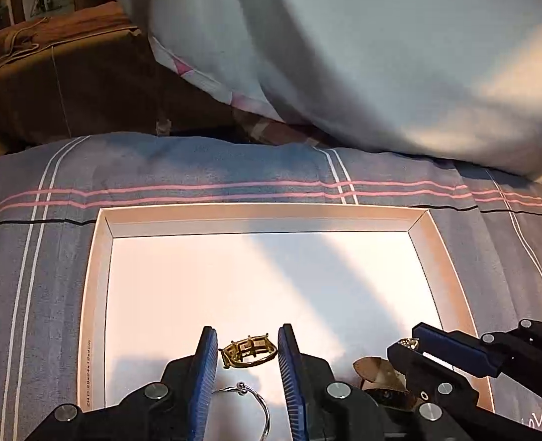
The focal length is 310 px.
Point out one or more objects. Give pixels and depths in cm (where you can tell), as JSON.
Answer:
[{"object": "silver bangle", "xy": [236, 421]}, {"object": "white tray", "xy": [97, 298], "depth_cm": 17.9}, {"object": "gold bracelet", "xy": [248, 351]}, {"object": "white quilt", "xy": [348, 35], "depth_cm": 27.2}]

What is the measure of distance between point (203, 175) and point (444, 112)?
0.968 feet

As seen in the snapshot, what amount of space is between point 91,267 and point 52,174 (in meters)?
0.146

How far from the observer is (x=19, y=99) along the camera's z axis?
640 millimetres

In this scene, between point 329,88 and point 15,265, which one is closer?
point 15,265

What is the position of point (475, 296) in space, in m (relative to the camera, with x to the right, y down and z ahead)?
(0.221, 0.073, 0.266)

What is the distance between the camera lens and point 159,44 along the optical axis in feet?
1.006

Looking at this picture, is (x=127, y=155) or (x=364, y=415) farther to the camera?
(x=127, y=155)

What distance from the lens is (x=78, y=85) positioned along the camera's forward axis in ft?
2.342

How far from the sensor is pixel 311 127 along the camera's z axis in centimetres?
45.3

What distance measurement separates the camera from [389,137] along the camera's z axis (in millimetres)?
362

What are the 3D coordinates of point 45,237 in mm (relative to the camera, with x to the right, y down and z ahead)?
(-196, 9, 213)

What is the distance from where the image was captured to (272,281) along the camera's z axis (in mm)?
234

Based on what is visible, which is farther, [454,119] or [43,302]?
[454,119]

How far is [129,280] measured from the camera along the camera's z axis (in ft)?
0.686

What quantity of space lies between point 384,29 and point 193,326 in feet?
1.094

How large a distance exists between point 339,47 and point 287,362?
306mm

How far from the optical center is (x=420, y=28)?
0.825 ft
